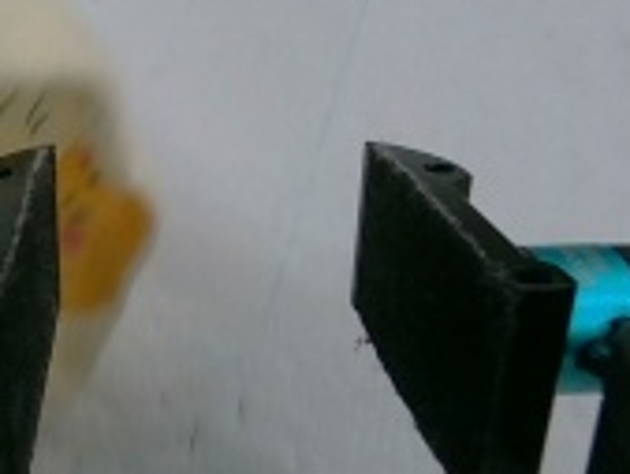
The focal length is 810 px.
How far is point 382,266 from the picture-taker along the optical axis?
0.102 metres

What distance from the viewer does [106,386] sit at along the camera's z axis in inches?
5.48

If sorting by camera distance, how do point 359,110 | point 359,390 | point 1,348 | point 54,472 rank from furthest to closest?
point 359,110, point 359,390, point 54,472, point 1,348

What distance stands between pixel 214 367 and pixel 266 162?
0.046 meters

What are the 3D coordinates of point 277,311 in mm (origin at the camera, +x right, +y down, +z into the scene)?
(-8, 14, 155)

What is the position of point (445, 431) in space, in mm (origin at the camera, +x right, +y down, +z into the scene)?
(12, 19, 88)

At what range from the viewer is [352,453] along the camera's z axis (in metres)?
0.147

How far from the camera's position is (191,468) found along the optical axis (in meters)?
0.137

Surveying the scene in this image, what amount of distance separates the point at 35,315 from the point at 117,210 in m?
0.070

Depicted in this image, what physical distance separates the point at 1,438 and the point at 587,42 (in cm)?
17.9

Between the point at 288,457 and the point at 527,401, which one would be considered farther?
the point at 288,457

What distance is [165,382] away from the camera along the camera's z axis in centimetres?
14.3

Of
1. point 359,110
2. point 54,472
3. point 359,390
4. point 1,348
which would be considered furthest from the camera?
point 359,110

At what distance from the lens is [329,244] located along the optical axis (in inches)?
6.48

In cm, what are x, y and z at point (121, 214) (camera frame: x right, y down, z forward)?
(-3.7, -0.4, 15.4)

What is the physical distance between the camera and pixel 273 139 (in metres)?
0.173

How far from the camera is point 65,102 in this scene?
5.98 inches

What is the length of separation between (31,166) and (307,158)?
0.088m

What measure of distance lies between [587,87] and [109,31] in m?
0.110

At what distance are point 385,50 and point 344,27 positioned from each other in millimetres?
11

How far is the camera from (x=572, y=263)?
0.280 ft

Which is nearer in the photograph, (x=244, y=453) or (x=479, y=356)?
(x=479, y=356)

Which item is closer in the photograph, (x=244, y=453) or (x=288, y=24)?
(x=244, y=453)
